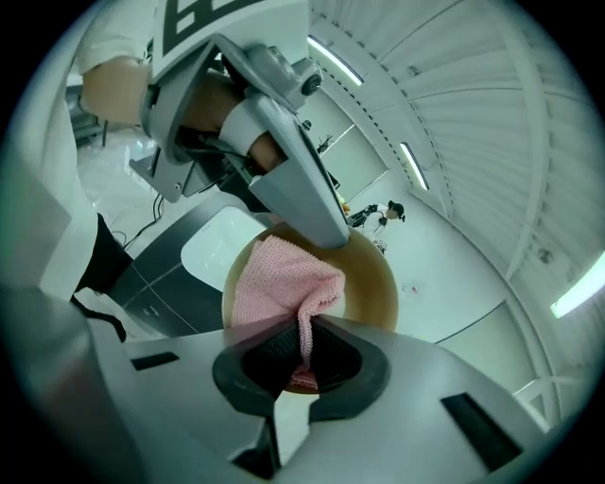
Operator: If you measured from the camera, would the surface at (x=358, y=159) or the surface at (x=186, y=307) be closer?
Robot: surface at (x=186, y=307)
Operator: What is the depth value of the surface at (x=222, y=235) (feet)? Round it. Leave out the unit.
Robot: 2
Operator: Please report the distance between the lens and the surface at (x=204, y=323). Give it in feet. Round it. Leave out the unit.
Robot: 1
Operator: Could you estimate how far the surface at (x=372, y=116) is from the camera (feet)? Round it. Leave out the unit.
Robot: 9
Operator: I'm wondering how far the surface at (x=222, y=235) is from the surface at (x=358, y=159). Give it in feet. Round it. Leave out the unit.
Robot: 14
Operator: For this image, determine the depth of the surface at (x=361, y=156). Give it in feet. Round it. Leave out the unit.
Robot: 12
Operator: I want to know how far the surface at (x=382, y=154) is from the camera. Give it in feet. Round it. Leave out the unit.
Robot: 11
